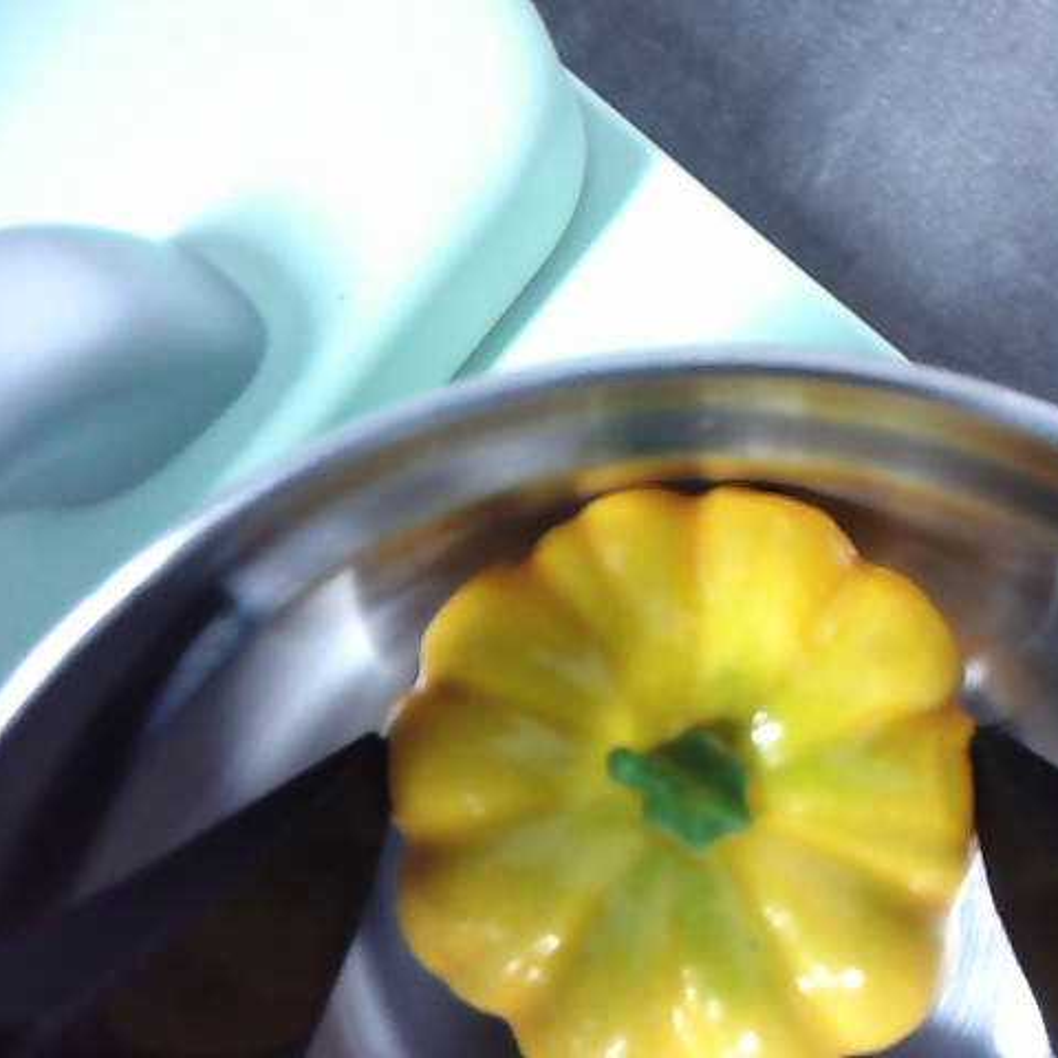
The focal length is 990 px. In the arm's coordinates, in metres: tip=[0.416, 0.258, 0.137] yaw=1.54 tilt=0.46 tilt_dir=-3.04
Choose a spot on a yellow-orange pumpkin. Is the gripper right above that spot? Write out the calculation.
Yellow-orange pumpkin: pixel (684, 772)
Where the gripper would land: (686, 764)
Error right in the image ≈ 0.001 m
Error up in the image ≈ 0.003 m
Image right, in the arm's axes = (cos(yaw), sin(yaw)) = (cos(1.54), sin(1.54)) = (0.031, 1.000)
Image up, in the arm's axes = (-sin(yaw), cos(yaw)) = (-1.000, 0.031)
Move = error right × image right + error up × image up = 0.001 × (0.031, 1.000) + 0.003 × (-1.000, 0.031) = (-0.003, 0.001) m
Goal = tip + move = (0.416, 0.258) + (-0.003, 0.001) = (0.413, 0.259) m
Distance to move = √((-0.003)² + 0.001²) = 0.003 m
Lined up (within 0.02 m)? 0.003 < 0.02, so yes
